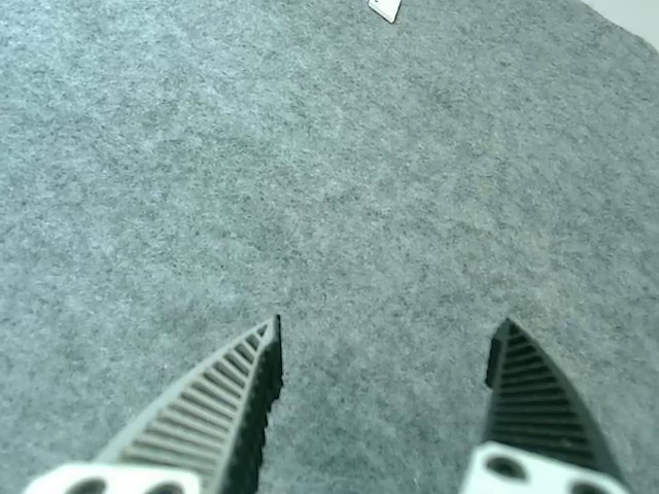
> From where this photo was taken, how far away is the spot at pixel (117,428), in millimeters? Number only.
137
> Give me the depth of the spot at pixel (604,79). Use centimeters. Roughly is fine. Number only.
25
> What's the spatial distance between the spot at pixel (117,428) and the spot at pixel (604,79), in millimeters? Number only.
281
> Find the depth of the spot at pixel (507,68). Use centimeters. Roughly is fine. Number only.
24
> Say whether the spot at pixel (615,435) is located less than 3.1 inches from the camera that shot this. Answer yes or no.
no
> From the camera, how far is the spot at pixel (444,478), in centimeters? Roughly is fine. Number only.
16
